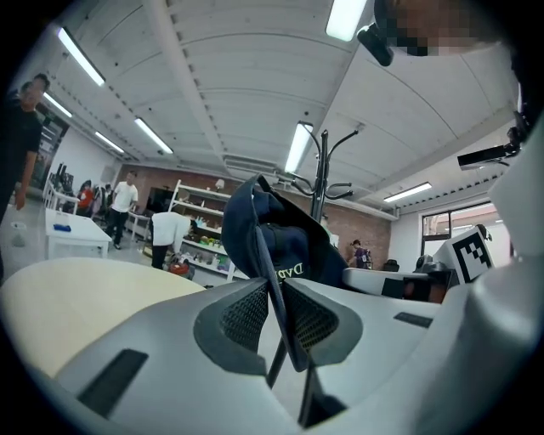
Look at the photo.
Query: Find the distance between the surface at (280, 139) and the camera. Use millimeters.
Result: It's about 2151 millimeters away.
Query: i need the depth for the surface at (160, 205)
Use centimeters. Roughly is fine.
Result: It's roughly 296 centimeters from the lens.
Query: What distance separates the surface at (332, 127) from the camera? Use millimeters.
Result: Maybe 1576 millimeters.
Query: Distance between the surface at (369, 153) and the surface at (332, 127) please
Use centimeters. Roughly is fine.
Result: Roughly 86 centimeters in a straight line.
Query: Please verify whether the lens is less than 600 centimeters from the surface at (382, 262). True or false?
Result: true
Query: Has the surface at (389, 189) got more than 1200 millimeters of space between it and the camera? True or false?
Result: true
